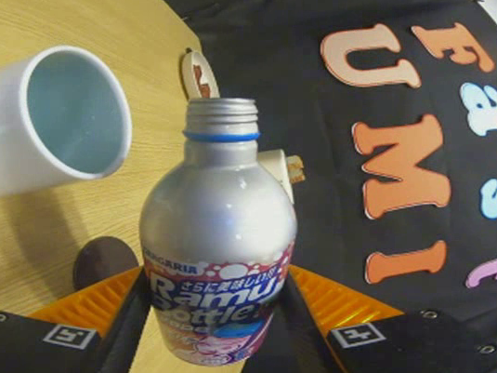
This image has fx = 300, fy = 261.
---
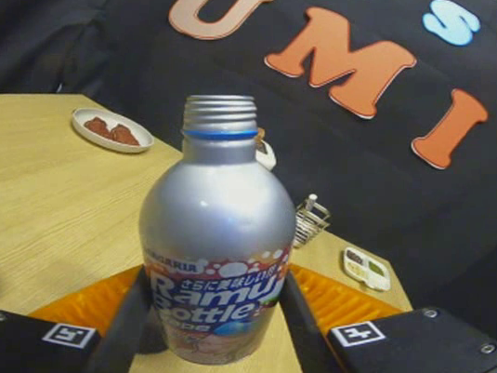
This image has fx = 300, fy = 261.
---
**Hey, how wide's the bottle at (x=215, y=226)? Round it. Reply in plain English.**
Probably around 0.06 m.

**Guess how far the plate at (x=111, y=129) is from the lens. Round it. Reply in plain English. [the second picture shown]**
About 0.72 m.

